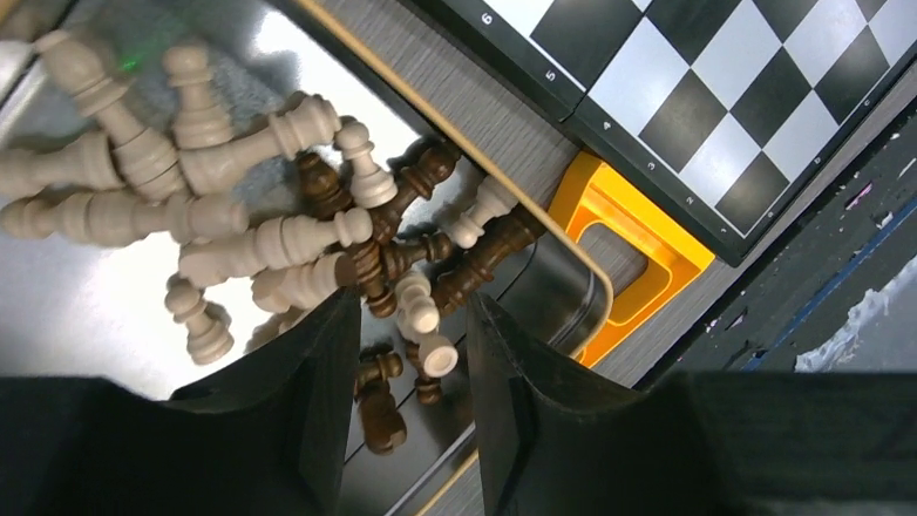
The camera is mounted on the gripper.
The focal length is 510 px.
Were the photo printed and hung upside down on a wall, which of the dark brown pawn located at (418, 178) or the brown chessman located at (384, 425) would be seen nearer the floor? the dark brown pawn
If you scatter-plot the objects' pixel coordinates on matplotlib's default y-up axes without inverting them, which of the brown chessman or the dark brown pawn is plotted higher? the brown chessman
